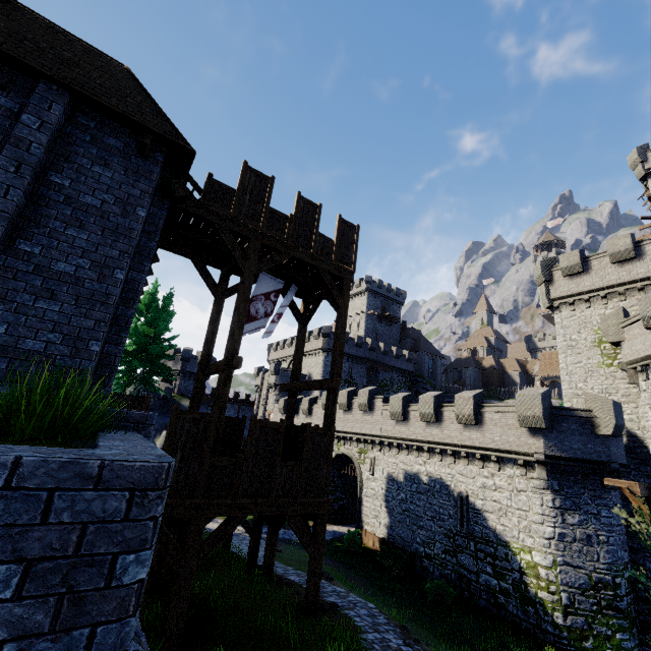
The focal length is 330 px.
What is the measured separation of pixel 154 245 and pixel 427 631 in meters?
19.5

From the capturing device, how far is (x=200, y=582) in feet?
33.4

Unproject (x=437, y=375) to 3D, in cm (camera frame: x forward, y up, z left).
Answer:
(6388, -988, -2206)

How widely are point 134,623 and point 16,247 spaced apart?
21.1 ft

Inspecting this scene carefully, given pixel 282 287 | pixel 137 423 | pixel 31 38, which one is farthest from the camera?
pixel 282 287

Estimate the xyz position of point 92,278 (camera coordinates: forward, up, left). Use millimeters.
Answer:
(6285, 913, 4508)

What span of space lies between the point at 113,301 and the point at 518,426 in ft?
67.3

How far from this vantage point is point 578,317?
24578 mm

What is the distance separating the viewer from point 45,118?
19.6 ft

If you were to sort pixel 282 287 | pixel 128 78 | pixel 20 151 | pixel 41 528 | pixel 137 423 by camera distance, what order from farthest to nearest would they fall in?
pixel 282 287 → pixel 128 78 → pixel 20 151 → pixel 137 423 → pixel 41 528

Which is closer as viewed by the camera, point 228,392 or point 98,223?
point 98,223

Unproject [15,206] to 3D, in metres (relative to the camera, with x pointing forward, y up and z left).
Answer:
(5.56, 2.02, 5.29)

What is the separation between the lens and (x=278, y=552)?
20109 millimetres

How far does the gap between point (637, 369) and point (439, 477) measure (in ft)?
44.6

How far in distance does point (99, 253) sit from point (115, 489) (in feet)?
19.1

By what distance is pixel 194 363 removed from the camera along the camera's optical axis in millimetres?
49875

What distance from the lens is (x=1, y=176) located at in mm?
5465

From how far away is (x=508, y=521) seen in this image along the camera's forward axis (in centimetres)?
1822

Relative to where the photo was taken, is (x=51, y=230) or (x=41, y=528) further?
(x=51, y=230)

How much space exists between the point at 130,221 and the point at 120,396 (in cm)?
2228

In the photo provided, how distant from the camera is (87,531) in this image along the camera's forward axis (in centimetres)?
205

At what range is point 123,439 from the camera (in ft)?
11.6

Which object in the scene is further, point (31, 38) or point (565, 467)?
point (565, 467)
